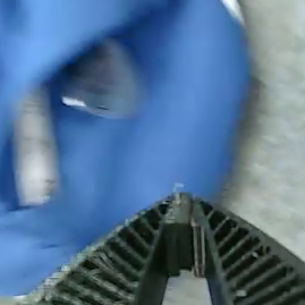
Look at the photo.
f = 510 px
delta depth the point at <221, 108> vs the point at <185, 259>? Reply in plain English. Estimated 7.8 cm.
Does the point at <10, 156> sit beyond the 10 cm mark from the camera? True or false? True
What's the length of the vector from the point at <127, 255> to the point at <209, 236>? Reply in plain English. Looks like 1.7 cm.
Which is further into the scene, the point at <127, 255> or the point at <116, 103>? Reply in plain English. The point at <116, 103> is further.
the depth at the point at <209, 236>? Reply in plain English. I'd estimate 10.9 cm.
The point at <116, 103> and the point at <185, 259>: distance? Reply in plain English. About 9.5 cm, straight-line.
